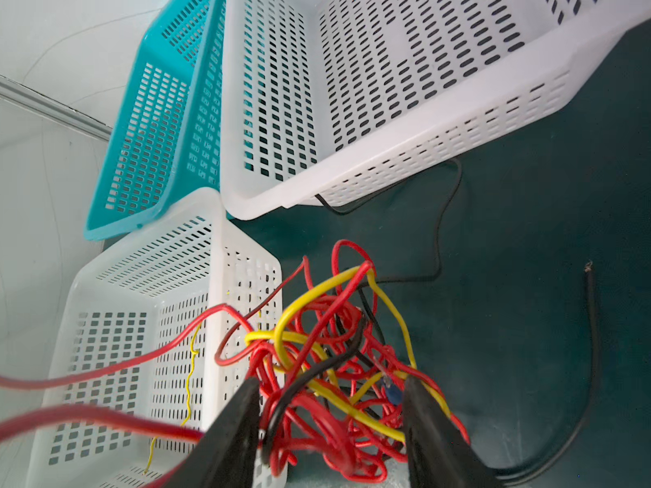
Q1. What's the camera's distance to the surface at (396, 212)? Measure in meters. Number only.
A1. 0.234

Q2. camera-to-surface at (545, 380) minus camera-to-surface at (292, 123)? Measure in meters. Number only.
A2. -0.117

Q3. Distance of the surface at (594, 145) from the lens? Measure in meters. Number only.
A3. 0.163

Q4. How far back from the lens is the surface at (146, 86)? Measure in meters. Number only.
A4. 0.465

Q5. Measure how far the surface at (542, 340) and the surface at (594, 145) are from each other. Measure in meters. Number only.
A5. 0.115

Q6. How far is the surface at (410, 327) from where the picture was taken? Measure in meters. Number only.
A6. 0.208

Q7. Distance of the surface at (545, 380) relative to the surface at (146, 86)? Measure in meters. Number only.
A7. 0.623

